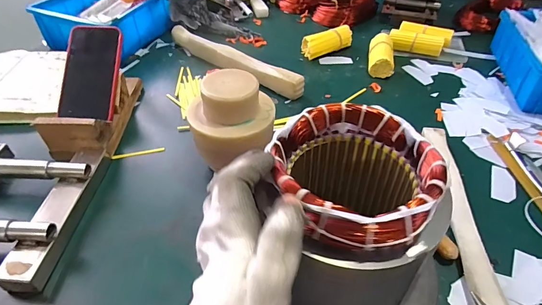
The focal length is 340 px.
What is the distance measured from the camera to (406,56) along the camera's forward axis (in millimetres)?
746

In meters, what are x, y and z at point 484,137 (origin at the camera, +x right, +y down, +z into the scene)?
(0.335, -0.024, 0.536)

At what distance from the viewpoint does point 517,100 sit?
1.929 feet

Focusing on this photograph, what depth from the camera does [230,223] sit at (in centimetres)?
21.3

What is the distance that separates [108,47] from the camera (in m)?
0.533

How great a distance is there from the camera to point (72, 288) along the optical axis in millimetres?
372

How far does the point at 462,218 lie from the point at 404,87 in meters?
0.317

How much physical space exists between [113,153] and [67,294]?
0.201 metres

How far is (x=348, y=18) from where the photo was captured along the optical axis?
0.850m

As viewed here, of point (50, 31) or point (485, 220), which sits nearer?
point (485, 220)

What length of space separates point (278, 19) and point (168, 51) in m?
0.302

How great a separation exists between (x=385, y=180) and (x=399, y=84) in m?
0.389

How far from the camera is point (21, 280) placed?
34.2 centimetres

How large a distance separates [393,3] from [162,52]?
572mm

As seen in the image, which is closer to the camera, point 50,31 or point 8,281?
point 8,281

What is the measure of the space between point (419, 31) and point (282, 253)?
2.352 ft

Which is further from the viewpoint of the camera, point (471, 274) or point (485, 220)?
point (485, 220)

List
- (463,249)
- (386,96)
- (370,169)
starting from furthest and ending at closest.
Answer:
(386,96)
(463,249)
(370,169)

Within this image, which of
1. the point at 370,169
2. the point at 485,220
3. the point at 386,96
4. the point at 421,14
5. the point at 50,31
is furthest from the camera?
the point at 421,14

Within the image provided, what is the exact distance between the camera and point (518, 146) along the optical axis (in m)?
0.510

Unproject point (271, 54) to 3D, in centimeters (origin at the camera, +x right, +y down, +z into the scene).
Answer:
(0.3, -21.1, 74.6)

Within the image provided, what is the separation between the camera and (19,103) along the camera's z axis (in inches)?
21.82

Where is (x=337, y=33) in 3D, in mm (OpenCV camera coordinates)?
(142, -252, 730)
